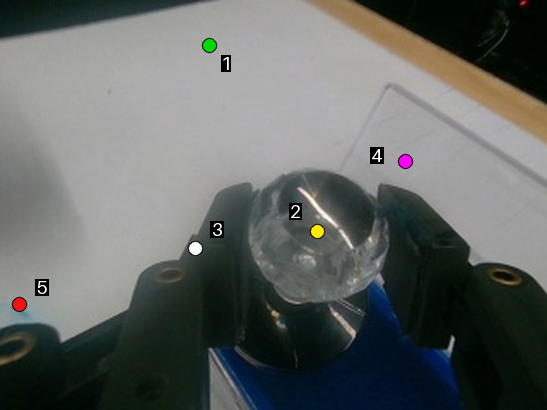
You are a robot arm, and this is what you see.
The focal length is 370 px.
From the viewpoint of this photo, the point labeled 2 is 8.4cm away.
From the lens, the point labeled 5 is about 18.5cm away.
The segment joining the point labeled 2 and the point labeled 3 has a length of 2.7cm.
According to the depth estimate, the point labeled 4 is 27.3cm from the camera.
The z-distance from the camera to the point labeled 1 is 36.9cm.
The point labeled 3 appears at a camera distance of 7.7cm.
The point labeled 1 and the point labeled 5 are 28.4cm apart.
